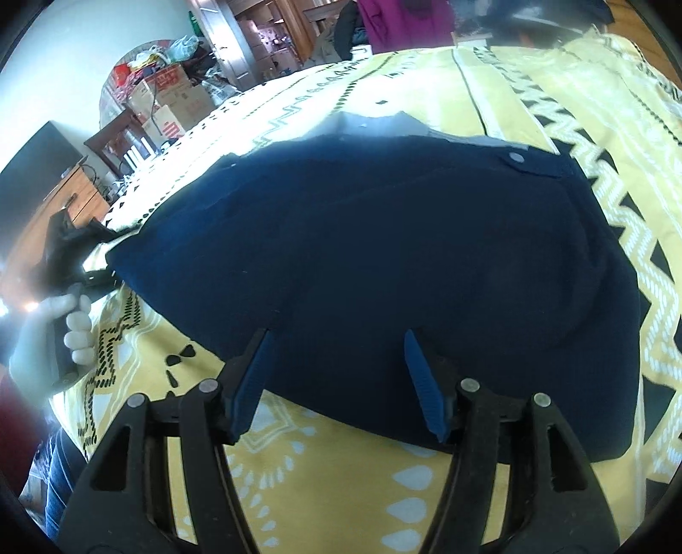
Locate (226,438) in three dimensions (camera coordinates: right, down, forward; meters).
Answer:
(-0.033, 0.049, 0.061)

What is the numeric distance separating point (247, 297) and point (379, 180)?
14.2 centimetres

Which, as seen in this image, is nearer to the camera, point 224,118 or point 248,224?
point 248,224

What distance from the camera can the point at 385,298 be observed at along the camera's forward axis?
0.489 ft

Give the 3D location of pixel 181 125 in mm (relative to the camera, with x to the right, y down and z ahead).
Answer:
(-1064, -1002, 1350)

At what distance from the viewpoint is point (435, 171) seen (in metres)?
0.198

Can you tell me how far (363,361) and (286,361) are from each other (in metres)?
0.044

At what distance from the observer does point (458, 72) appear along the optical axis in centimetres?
42.6

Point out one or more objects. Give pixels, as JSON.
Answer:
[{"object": "yellow patterned bedspread", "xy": [533, 85]}]

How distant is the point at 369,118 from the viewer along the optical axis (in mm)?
350

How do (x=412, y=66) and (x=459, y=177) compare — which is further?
(x=412, y=66)

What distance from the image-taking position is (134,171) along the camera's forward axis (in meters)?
1.289

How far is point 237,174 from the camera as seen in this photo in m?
0.291

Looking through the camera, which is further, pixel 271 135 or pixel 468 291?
pixel 271 135

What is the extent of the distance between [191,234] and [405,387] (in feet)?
0.809

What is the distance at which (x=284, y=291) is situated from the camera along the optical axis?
168 millimetres

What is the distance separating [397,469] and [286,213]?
0.661 ft

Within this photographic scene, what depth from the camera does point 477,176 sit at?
0.183 metres
